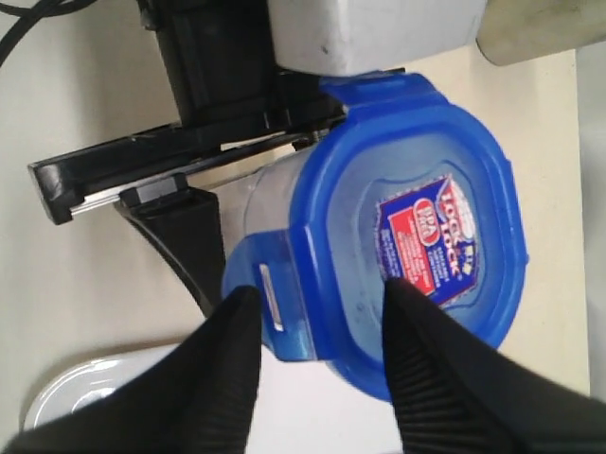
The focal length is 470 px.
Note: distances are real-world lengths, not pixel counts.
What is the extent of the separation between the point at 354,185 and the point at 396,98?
1.08 inches

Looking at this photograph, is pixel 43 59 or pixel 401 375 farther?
pixel 43 59

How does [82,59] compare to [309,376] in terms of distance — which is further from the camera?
[309,376]

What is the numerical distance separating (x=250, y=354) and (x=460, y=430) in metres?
0.05

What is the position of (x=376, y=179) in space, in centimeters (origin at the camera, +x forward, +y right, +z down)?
(11.8, 1.9, -0.7)

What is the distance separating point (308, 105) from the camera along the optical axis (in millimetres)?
153

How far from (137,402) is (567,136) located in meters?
0.45

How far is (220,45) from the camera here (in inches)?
5.58

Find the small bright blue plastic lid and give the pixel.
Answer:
[417,218]

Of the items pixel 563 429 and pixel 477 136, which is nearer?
pixel 563 429

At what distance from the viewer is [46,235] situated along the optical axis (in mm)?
226

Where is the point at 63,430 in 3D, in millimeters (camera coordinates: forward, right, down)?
(55, -28, 26)

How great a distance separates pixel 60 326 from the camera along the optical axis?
0.23 meters

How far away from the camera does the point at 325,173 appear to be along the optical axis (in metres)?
0.11

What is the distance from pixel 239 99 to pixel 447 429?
0.11m

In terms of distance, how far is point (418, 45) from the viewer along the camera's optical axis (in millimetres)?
114

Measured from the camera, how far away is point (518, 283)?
0.14m

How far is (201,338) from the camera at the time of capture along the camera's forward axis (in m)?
0.09
